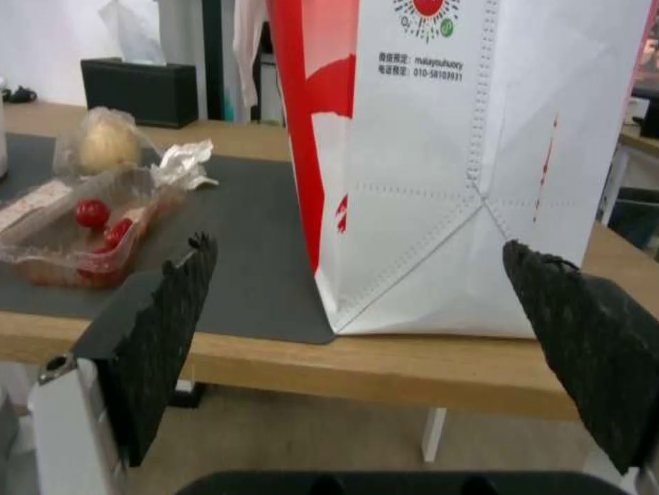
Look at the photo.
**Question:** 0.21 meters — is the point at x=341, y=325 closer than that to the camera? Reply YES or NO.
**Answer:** NO

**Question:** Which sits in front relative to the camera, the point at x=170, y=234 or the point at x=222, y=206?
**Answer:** The point at x=170, y=234.

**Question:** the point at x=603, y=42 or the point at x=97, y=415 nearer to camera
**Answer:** Pretty sure it's the point at x=97, y=415.

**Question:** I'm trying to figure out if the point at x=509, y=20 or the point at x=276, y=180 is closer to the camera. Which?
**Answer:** The point at x=509, y=20 sits closer.

